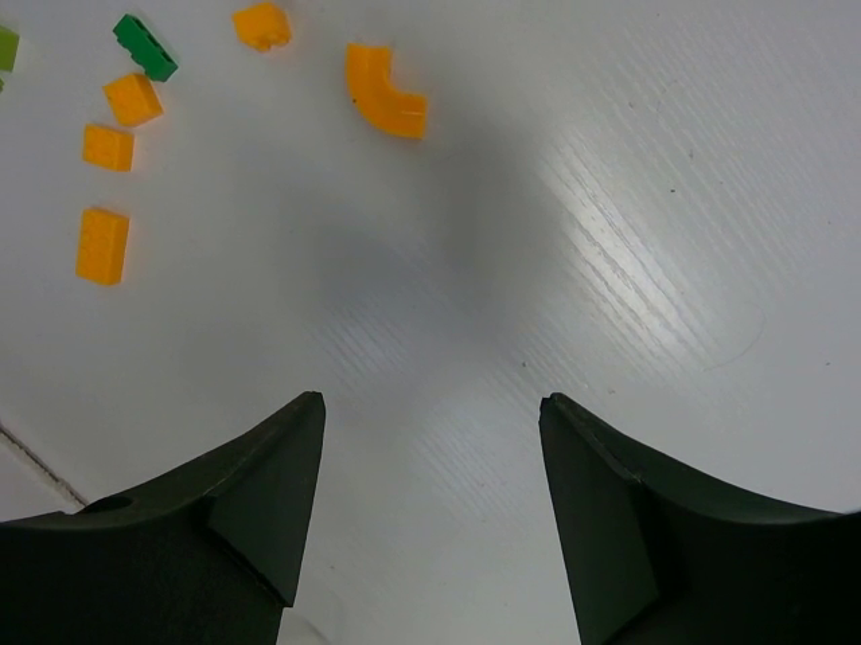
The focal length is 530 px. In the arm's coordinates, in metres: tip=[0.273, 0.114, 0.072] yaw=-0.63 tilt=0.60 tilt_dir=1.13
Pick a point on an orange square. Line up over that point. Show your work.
Orange square: at (109, 148)
Spot straight below the gripper: (457, 324)
Error right in the picture: about -0.147 m
Error up in the picture: about 0.076 m
Picture right, in the arm's axes = (cos(yaw), sin(yaw)) = (cos(-0.63), sin(-0.63)) = (0.808, -0.589)
Picture up, in the arm's axes = (-sin(yaw), cos(yaw)) = (0.589, 0.808)
Move = error right * picture right + error up * picture up = -0.147 * (0.808, -0.589) + 0.076 * (0.589, 0.808) = (-0.074, 0.148) m
Goal = tip + move = (0.273, 0.114) + (-0.074, 0.148) = (0.199, 0.262) m
Distance to move = sqrt((-0.074)^2 + 0.148^2) = 0.165 m
Lined up to begin with (within 0.02 m)? 0.165 >= 0.02, so no
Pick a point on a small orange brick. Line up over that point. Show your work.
Small orange brick: at (132, 97)
Spot straight below the gripper: (457, 324)
Error right in the picture: about -0.133 m
Error up in the picture: about 0.096 m
Picture right, in the arm's axes = (cos(yaw), sin(yaw)) = (cos(-0.63), sin(-0.63)) = (0.808, -0.589)
Picture up, in the arm's axes = (-sin(yaw), cos(yaw)) = (0.589, 0.808)
Move = error right * picture right + error up * picture up = -0.133 * (0.808, -0.589) + 0.096 * (0.589, 0.808) = (-0.051, 0.156) m
Goal = tip + move = (0.273, 0.114) + (-0.051, 0.156) = (0.222, 0.270) m
Distance to move = sqrt((-0.051)^2 + 0.156^2) = 0.164 m
Lined up to begin with (within 0.02 m)? 0.164 >= 0.02, so no
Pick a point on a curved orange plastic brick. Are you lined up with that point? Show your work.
Curved orange plastic brick: at (398, 113)
Spot straight below the gripper: (457, 324)
Error right in the picture: about -0.023 m
Error up in the picture: about 0.087 m
Picture right, in the arm's axes = (cos(yaw), sin(yaw)) = (cos(-0.63), sin(-0.63)) = (0.808, -0.589)
Picture up, in the arm's axes = (-sin(yaw), cos(yaw)) = (0.589, 0.808)
Move = error right * picture right + error up * picture up = -0.023 * (0.808, -0.589) + 0.087 * (0.589, 0.808) = (0.033, 0.084) m
Goal = tip + move = (0.273, 0.114) + (0.033, 0.084) = (0.306, 0.198) m
Distance to move = sqrt(0.033^2 + 0.084^2) = 0.090 m
Lined up (within 0.02 m)? 0.090 >= 0.02, so no
